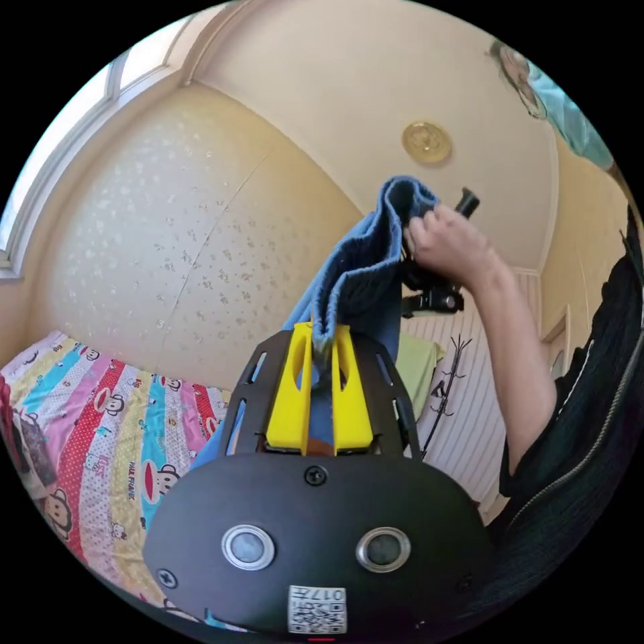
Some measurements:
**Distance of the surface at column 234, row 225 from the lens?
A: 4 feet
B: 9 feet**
A

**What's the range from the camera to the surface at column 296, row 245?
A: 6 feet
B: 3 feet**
A

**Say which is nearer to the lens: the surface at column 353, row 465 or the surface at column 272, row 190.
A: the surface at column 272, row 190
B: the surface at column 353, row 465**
B

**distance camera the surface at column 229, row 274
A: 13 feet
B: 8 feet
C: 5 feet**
C

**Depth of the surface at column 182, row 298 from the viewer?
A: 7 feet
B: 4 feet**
B

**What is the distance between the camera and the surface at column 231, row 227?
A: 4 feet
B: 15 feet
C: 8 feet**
A

